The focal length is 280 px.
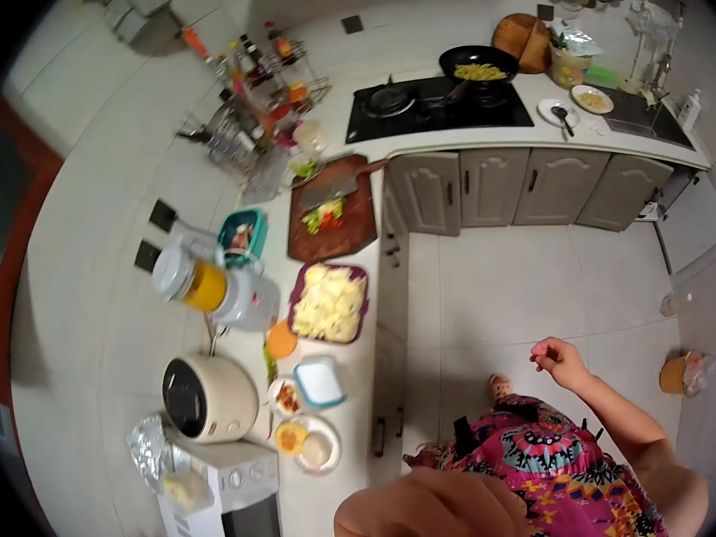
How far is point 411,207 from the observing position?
49.35 inches

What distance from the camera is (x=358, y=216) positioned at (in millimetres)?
812

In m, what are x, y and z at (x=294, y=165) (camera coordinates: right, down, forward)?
(-0.257, -0.405, 1.016)

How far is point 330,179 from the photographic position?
0.92 m

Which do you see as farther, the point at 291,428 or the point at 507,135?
the point at 507,135

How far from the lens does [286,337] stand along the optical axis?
0.74 metres

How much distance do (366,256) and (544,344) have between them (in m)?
0.51

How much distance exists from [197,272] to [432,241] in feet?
4.00

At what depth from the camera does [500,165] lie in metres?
0.96

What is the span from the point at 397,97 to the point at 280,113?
19.54 inches

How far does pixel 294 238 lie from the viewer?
2.869 ft

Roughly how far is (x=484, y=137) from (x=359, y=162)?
46.0 centimetres

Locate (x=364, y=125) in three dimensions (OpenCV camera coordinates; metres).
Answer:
(0.019, -0.586, 1.022)

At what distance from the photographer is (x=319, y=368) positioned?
612 millimetres

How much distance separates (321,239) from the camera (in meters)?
0.82

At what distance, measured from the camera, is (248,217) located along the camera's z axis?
3.272 feet

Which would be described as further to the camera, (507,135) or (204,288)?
(507,135)

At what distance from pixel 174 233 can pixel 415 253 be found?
3.881ft

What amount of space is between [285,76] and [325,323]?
4.092 ft

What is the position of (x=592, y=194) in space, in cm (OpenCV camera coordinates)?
(121.5, -39.1, 101.0)
